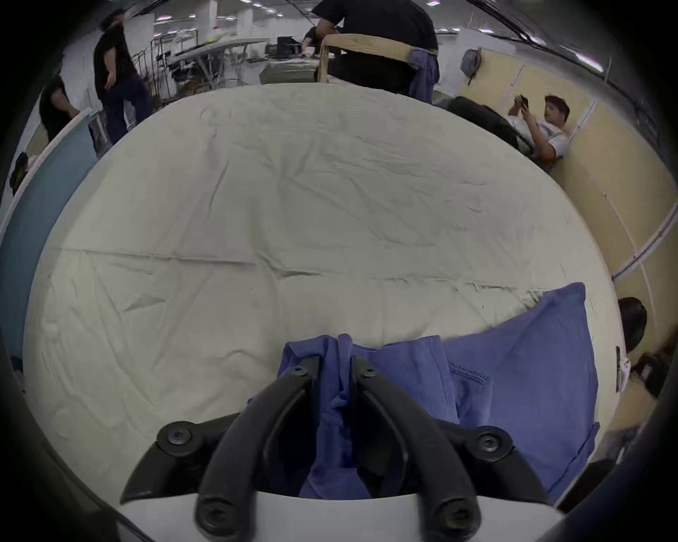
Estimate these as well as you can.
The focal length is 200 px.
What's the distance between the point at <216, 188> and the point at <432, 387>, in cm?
25.7 cm
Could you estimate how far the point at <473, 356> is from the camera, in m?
0.122 m
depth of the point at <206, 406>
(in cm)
9.2 cm
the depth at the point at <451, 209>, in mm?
208 mm
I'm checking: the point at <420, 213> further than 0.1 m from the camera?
Yes
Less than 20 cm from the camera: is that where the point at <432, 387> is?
Yes
